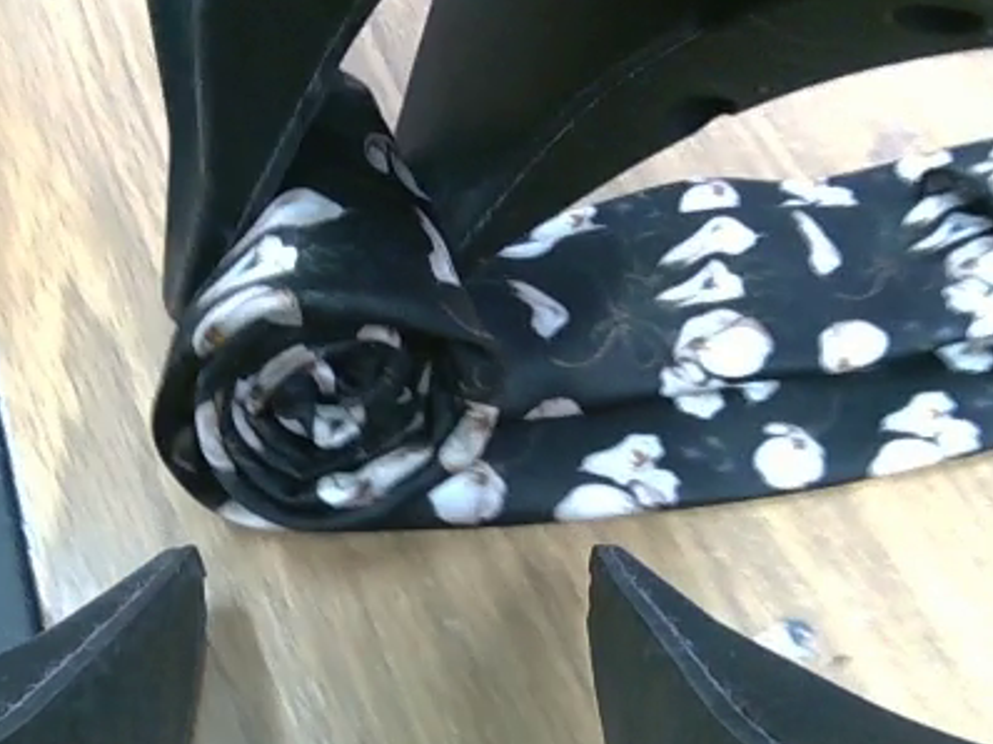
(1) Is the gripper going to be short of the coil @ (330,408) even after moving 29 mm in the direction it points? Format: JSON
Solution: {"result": false}
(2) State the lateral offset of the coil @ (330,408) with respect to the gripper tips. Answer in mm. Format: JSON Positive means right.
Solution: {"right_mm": -8}
